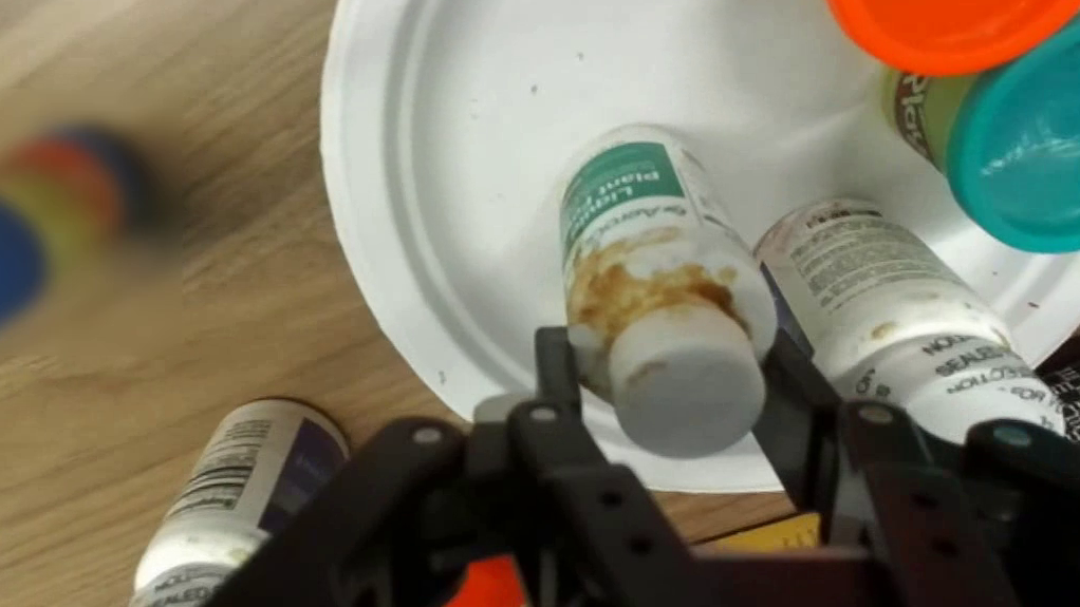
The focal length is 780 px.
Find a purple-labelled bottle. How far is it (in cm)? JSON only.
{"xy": [241, 489], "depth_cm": 21.8}
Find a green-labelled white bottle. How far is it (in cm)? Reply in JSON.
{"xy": [635, 234], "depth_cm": 15.7}
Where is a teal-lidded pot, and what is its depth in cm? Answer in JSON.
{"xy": [1076, 136], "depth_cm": 16.3}
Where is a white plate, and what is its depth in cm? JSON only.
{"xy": [478, 98], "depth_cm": 20.5}
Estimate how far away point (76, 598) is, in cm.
30.1
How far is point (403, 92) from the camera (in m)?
0.190
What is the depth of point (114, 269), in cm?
23.6
